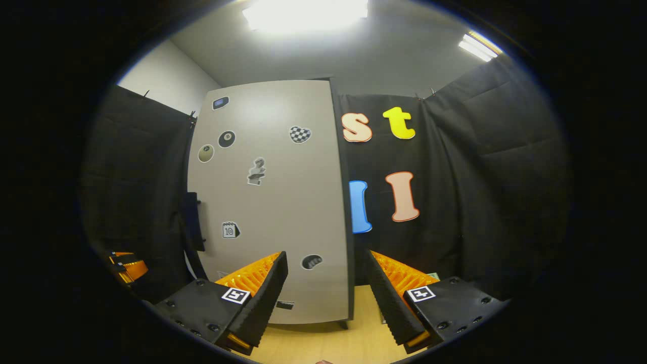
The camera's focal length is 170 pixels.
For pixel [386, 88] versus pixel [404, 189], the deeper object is pixel [386, 88].
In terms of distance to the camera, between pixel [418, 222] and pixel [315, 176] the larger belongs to pixel [418, 222].
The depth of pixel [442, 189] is 0.703 m.
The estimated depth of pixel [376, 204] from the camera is 0.773 m.
